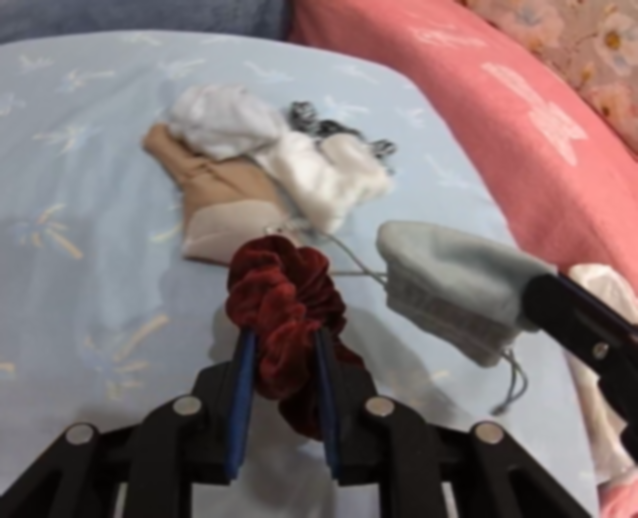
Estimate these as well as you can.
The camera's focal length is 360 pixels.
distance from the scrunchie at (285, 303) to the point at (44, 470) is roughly 8.8 cm
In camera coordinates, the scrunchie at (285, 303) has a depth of 11.8 cm.
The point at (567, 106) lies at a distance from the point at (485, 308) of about 77.9 cm.
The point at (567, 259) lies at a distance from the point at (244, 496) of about 50.2 cm.
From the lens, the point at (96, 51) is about 26.9 cm away.
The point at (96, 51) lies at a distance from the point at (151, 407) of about 34.2 cm.
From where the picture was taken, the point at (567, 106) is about 60.9 cm away.
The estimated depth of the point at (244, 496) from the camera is 14.0 cm.
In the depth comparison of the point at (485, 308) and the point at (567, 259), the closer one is the point at (485, 308).
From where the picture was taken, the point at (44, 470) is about 4.8 cm away.
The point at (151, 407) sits 14.7 cm from the camera.
